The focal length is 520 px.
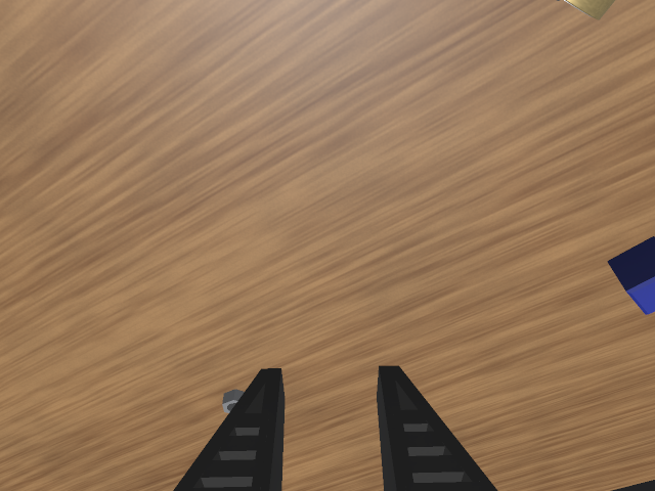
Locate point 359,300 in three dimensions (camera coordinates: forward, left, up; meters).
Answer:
(0.229, -0.014, -0.024)

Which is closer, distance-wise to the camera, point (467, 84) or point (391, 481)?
point (391, 481)

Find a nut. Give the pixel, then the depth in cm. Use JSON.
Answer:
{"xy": [230, 399], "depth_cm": 26.8}

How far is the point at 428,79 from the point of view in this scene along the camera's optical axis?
0.164 metres

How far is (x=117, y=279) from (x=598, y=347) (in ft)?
0.744

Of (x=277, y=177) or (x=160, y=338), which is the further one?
(x=160, y=338)

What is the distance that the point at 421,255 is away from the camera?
21.2cm

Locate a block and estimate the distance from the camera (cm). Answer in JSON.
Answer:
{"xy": [638, 273], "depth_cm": 20.2}

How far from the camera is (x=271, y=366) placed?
260mm

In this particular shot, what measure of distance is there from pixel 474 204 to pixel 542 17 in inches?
2.67

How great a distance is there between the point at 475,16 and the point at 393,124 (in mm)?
40

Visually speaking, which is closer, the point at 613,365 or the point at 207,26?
the point at 207,26

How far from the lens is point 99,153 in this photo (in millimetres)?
179

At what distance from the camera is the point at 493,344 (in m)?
0.251

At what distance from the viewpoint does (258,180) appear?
7.37 inches

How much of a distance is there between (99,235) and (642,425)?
12.20 inches

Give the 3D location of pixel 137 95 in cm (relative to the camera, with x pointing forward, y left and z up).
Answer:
(16.6, 6.1, 4.8)

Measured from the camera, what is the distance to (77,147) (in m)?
0.177

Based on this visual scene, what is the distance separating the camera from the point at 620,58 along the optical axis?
161 millimetres
